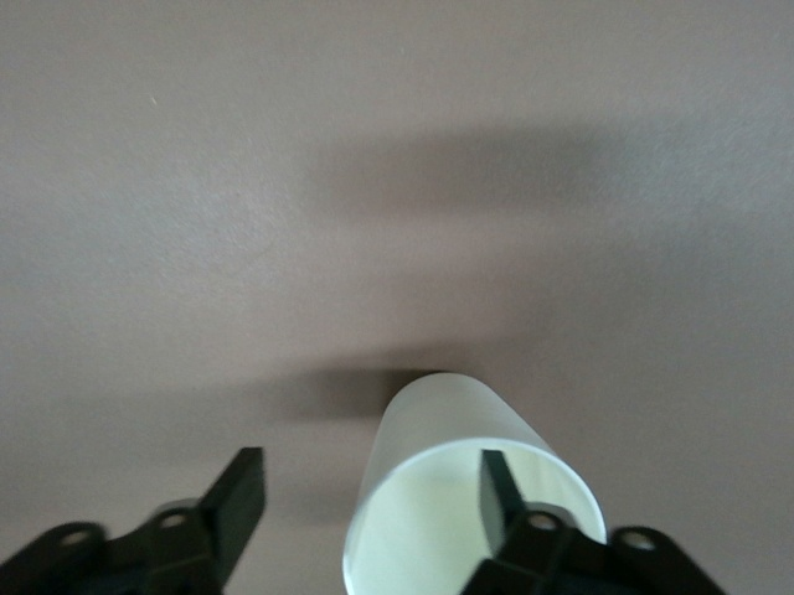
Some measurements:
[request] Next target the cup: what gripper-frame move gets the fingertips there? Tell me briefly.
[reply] Travel 1.7 centimeters right, 3.2 centimeters down and 1.8 centimeters forward.
